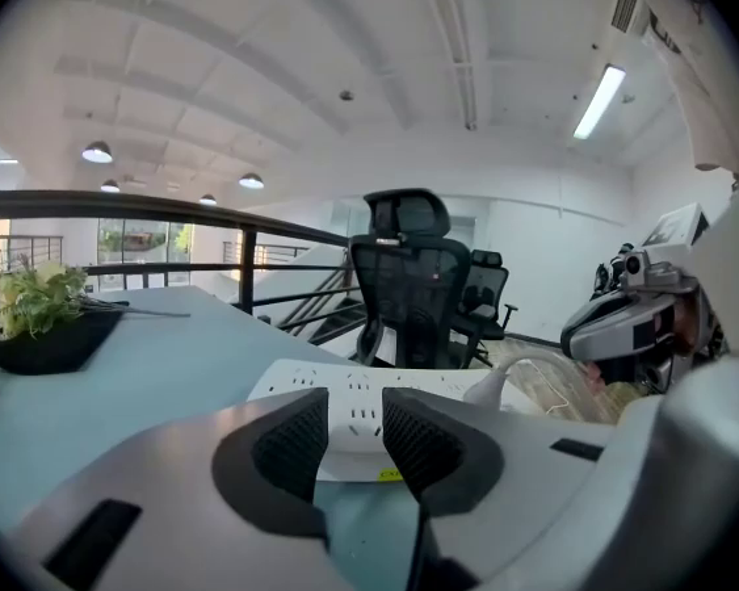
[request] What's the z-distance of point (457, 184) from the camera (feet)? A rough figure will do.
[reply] around 10 feet
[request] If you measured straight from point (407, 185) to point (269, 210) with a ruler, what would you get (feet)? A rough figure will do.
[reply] around 13 feet
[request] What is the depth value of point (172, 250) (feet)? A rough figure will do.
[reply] around 15 feet
